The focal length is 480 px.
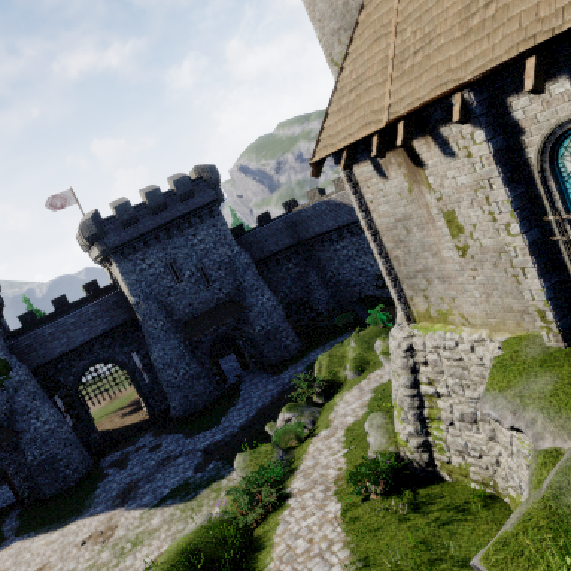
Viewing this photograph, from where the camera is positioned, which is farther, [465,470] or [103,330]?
[103,330]

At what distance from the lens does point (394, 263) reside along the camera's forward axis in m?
14.4

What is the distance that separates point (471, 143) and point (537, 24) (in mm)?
2280

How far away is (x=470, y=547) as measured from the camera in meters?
12.2

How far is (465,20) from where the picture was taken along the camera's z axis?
9.46m

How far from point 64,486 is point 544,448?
3366 cm

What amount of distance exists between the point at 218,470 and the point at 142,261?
17548 millimetres

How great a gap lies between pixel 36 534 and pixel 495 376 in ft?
96.6

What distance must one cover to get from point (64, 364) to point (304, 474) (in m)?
26.1

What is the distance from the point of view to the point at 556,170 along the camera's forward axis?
30.8 feet

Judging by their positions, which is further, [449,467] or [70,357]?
[70,357]

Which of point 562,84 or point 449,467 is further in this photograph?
point 449,467

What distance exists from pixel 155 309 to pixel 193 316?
3.24 m

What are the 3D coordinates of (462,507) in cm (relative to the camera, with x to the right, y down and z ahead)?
(459, 590, 1344)

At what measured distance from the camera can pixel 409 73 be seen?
10794 mm

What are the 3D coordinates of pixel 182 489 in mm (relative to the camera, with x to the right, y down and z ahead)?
(-5760, 11237, 25745)

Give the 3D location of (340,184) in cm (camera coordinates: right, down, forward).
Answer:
(468, -913, 4399)

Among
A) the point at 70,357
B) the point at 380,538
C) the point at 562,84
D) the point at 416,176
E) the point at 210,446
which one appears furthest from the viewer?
the point at 70,357

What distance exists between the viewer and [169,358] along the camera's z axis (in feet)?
120

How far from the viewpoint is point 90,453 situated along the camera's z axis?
37394mm

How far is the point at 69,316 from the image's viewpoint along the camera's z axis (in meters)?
36.6

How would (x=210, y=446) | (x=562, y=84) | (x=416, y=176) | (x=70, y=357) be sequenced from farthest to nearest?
(x=70, y=357) → (x=210, y=446) → (x=416, y=176) → (x=562, y=84)

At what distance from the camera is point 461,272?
1242cm
